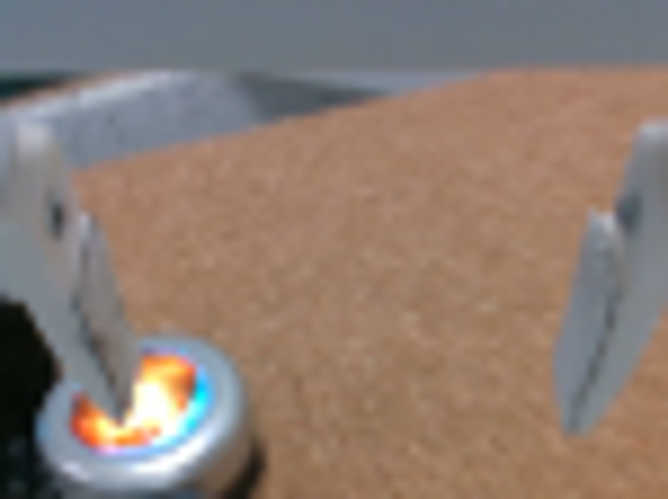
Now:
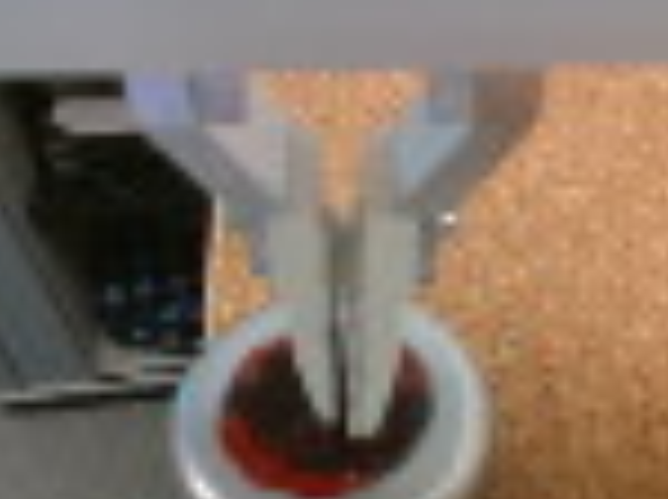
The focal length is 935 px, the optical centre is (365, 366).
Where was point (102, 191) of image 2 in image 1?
out of view
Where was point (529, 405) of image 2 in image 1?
[285, 398]
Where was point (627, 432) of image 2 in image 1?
[347, 403]
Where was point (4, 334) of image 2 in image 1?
out of view
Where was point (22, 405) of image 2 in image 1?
out of view
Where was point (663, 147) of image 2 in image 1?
[363, 229]
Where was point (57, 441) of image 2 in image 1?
out of view
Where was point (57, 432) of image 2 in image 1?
out of view
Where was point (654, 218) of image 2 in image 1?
[359, 274]
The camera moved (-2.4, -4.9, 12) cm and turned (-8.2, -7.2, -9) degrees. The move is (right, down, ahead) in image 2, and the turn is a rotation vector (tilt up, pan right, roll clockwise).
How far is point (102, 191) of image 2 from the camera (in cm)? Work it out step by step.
Same point in image 1: out of view, so can't triangulate
Depth by eye ≈ 156.2 cm
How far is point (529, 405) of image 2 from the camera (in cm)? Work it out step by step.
Same point in image 1: (285, 398)
Lens distortion: small
With the camera's turn undone = (285, 398) rotated by (8.2, 7.2, 9) degrees = (409, 261)
Disparity in y = 261 − 405 = -144 px
Pixels from centre = 261 − 366 = -105 px
Depth = (focal length × move down − pixels from centre × move ahead) / disparity = (935 × (-4.9) − (-105) × 12) / (-144) = (-4581.5 − (-1260)) / (-144) = -3321.5 / (-144) = 23.1 cm
